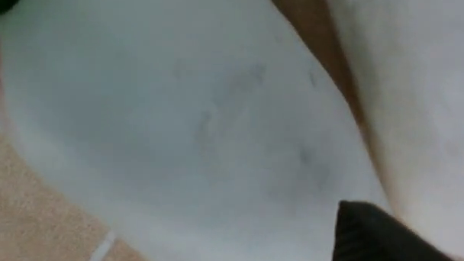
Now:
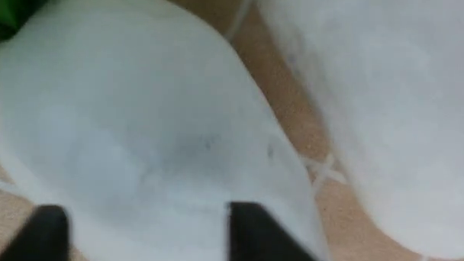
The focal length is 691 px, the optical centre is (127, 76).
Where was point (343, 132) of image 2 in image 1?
[398, 95]
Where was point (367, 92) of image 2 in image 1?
[434, 49]
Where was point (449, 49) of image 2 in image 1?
out of view
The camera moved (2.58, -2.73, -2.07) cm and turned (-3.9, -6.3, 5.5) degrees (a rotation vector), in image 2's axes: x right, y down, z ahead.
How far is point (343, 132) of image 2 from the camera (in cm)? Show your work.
In image 1: (398, 95)
Lens distortion: small
Corrected for the turn = (398, 95) rotated by (3.9, 6.3, -5.5) degrees = (489, 16)
Shift in x = 489 − 343 = 146 px
Pixels from centre = 489 − 127 = 362 px
Depth = (focal length × move right − pixels from centre × move ahead) ÷ shift = (691 × 2.58 − 362 × (-2.07)) ÷ 146 = (1782.78 − (-749.34)) ÷ 146 = 2532.12 ÷ 146 = 17.3 cm
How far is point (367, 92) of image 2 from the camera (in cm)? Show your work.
In image 1: (434, 49)
Lens distortion: small
Corrected for the turn = (434, 49) rotated by (3.9, 6.3, -5.5) degrees = (526, -36)
Shift in x = 526 − 367 = 159 px
Pixels from centre = 526 − 127 = 399 px
Depth = (focal length × move right − pixels from centre × move ahead) ÷ shift = (691 × 2.58 − 399 × (-2.07)) ÷ 159 = (1782.78 − (-825.93)) ÷ 159 = 2608.71 ÷ 159 = 16.4 cm
